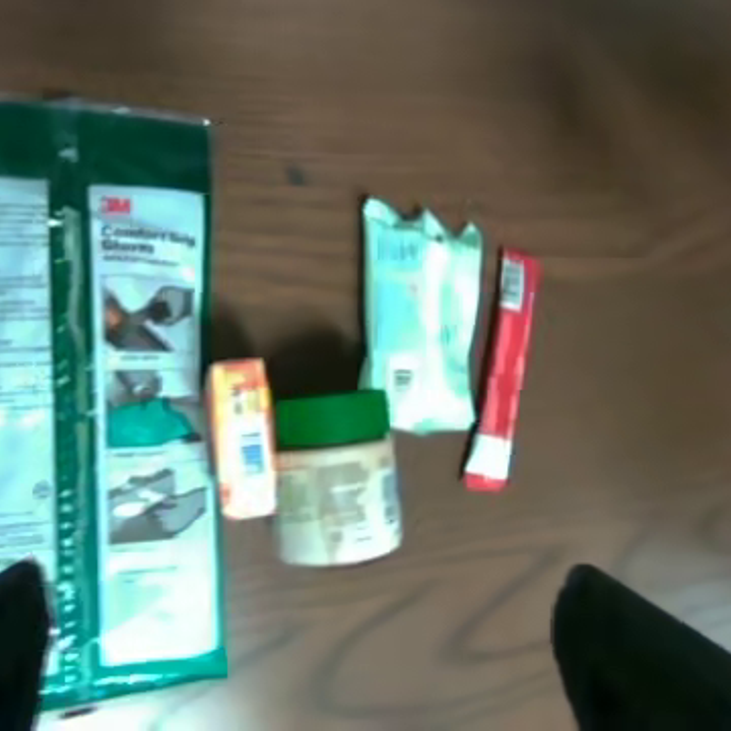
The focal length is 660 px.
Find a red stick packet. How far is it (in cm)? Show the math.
Location: (520, 273)
Edge pixels: (484, 490), (519, 255)
Apparent size = sqrt((519 - 484)**2 + (490 - 255)**2) = 238 px
Real size ~ 15.6 cm
Depth = focal length * real size / apparent size = 660 * 15.6 / 238 = 43.3 cm
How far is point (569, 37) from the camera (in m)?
0.465
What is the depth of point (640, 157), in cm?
48.7
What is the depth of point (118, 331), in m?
0.327
